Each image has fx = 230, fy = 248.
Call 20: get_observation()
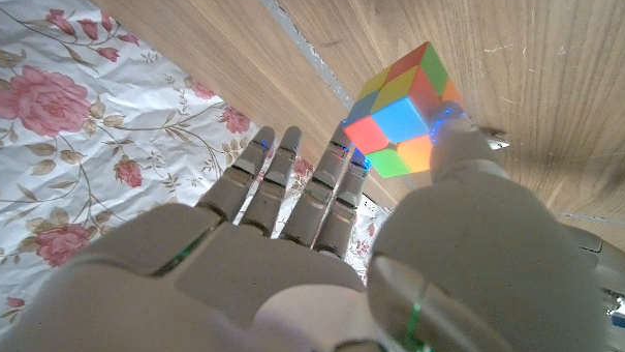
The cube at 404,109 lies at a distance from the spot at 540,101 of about 22.6 centimetres.
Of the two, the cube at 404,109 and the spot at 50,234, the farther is the spot at 50,234.
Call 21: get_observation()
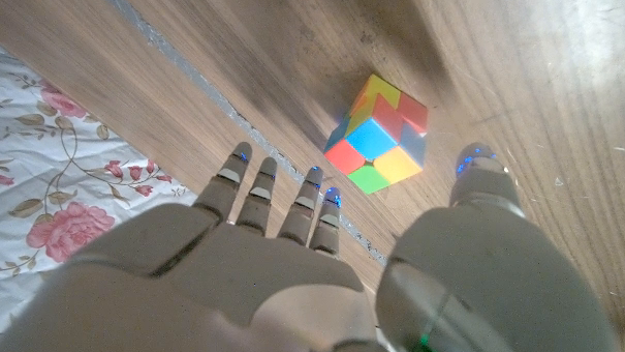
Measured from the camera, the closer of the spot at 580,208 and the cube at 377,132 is the cube at 377,132.
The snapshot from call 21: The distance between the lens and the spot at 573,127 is 14.7 centimetres.
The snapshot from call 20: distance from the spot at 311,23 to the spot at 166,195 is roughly 34.6 centimetres
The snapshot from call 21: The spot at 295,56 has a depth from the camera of 18.0 centimetres.
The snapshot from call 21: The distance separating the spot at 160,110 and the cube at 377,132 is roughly 27.9 centimetres.
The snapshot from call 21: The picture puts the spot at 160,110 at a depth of 29.1 centimetres.
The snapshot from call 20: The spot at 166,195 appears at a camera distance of 39.9 centimetres.
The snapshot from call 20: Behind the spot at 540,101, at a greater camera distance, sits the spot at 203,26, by 5.8 centimetres.
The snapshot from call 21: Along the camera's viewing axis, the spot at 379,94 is 15.0 centimetres out.
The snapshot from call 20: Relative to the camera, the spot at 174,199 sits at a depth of 40.7 centimetres.
